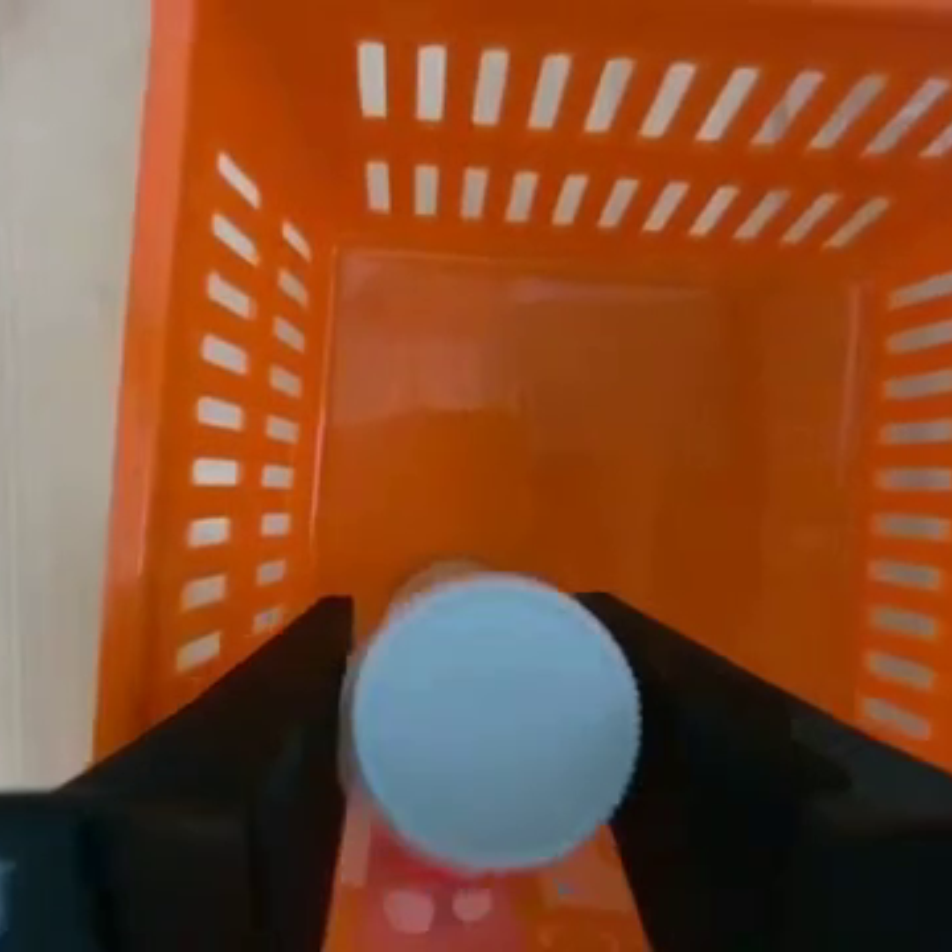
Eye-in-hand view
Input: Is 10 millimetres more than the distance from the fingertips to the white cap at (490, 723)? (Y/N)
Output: N.
